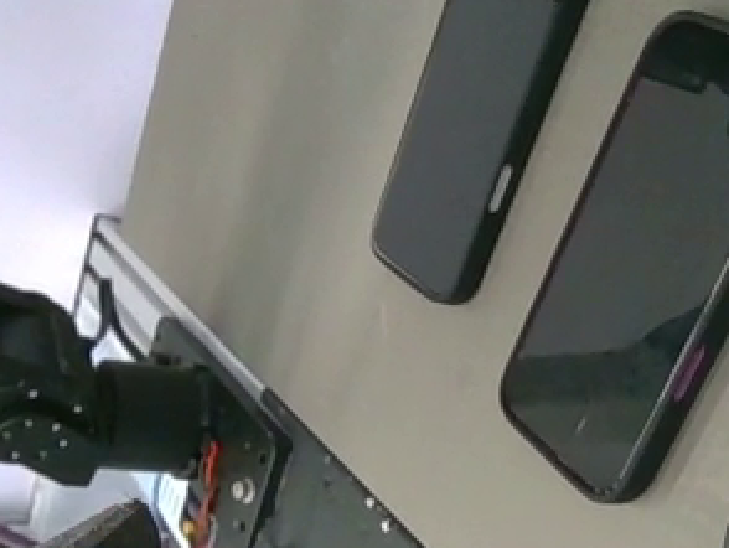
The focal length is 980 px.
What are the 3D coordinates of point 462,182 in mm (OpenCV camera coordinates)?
(40, -36, 396)

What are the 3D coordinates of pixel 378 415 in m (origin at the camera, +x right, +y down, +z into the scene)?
(0.007, 0.065, 0.441)

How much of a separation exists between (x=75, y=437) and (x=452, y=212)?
0.238 m

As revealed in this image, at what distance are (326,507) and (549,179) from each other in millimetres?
197

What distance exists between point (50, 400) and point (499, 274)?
24.3 cm

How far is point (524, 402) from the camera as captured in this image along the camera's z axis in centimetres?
34.1

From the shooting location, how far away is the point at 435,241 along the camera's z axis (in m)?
0.405

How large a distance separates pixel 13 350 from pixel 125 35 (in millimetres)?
380

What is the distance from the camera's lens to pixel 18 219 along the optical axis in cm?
81.9

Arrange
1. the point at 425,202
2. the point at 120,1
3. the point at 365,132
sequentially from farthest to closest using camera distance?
the point at 120,1
the point at 365,132
the point at 425,202

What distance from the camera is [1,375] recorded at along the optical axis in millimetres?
477

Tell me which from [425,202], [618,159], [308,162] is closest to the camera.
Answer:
[618,159]

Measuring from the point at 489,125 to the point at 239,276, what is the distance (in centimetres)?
24.9

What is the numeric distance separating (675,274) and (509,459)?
10.6 cm

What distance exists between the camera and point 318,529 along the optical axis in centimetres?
46.4

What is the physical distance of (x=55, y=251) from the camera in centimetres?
84.0

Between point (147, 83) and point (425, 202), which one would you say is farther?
point (147, 83)

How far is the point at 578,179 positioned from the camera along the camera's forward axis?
353 millimetres

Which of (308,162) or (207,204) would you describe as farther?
(207,204)

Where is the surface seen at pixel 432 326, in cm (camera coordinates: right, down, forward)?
(3.0, 2.3, 41.6)

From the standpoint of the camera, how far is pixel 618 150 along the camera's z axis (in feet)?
1.056

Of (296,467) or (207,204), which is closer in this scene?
(296,467)

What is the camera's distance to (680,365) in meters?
0.284
